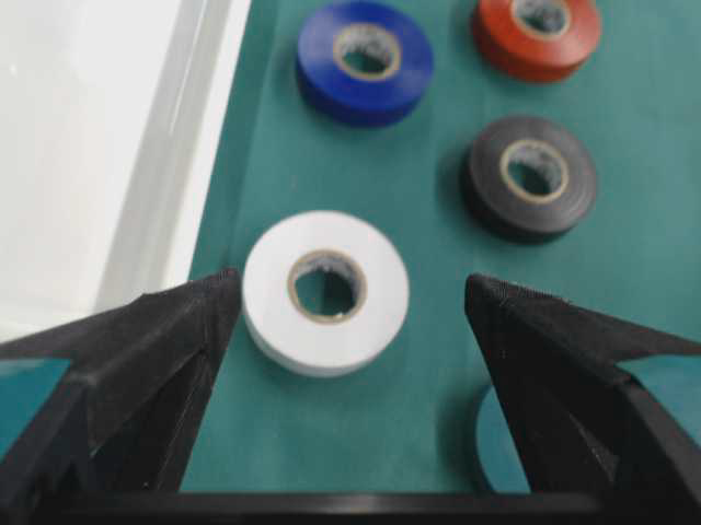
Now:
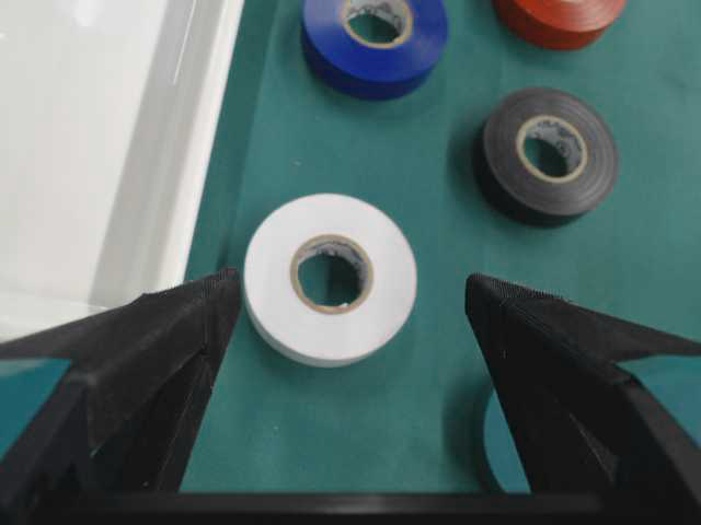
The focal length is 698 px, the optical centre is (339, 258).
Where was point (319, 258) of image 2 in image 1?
[314, 274]
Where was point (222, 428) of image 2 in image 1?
[222, 435]
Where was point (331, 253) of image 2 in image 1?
[326, 268]
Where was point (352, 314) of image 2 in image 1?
[347, 324]
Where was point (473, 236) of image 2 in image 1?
[462, 253]
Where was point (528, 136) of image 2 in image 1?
[511, 159]
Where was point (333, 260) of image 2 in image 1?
[328, 276]
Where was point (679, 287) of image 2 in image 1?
[660, 301]
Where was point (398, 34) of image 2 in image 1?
[387, 67]
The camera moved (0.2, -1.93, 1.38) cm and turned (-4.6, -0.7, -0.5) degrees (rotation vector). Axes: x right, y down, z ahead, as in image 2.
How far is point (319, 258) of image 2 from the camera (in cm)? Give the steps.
In image 1: (314, 274)
Lens distortion: small
Corrected for the turn = (314, 274) rotated by (4.6, 0.7, 0.5) degrees = (323, 218)
Disparity in y = 218 - 258 = -40 px
Pixels from centre = 218 - 258 = -40 px
Depth = (focal length · move down - pixels from centre · move ahead) / disparity = (698 · (-1.93) - (-40) · 1.38) / (-40) = (-1347.14 - (-55.2)) / (-40) = -1291.94 / (-40) = 32.3 cm
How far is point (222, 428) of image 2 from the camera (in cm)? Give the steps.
In image 1: (222, 435)
Lens distortion: small
Corrected for the turn = (222, 435) rotated by (4.6, 0.7, 0.5) degrees = (231, 375)
Disparity in y = 375 - 428 = -53 px
Pixels from centre = 375 - 258 = 117 px
Depth = (focal length · move down - pixels from centre · move ahead) / disparity = (698 · (-1.93) - 117 · 1.38) / (-53) = (-1347.14 - 161.46) / (-53) = -1508.6 / (-53) = 28.5 cm
